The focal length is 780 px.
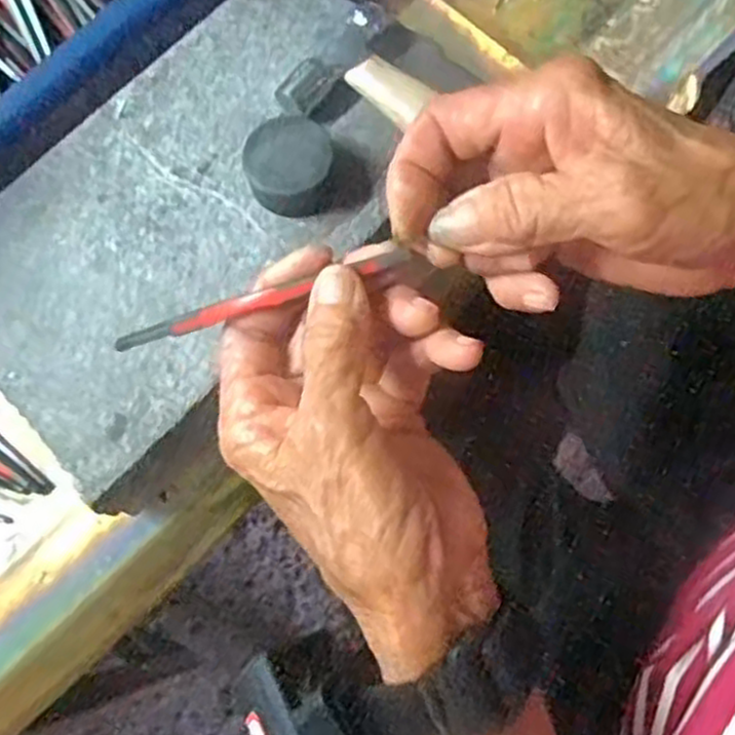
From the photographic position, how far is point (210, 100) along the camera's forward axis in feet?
1.161

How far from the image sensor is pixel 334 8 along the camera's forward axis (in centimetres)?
36.5

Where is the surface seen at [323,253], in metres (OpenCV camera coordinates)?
(-0.014, -0.037, 0.255)

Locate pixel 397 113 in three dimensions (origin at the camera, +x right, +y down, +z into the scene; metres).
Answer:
(0.013, -0.111, 0.342)

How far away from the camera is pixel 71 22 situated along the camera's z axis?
37.7 cm

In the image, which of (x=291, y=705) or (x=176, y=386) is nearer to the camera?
(x=291, y=705)

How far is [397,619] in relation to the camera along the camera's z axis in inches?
8.45

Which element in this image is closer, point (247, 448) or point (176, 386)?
point (247, 448)

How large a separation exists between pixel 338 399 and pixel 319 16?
0.743 feet

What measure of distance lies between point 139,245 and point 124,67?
10.8 cm

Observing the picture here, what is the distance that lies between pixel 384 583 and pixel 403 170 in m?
0.122

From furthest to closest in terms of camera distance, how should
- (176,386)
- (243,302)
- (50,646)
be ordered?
1. (50,646)
2. (176,386)
3. (243,302)

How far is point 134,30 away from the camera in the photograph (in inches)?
14.96

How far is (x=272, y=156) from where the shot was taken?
1.062 ft

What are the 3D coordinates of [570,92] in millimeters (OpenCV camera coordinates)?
(58, -78, 223)

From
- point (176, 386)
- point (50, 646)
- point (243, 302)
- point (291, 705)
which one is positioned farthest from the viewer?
point (50, 646)

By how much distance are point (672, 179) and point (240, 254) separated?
0.602 feet

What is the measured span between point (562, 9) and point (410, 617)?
35.6 centimetres

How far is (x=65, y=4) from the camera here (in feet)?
1.235

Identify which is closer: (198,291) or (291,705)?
(291,705)

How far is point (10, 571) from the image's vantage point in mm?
355

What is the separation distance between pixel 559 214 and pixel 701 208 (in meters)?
0.038

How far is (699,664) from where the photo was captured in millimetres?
279
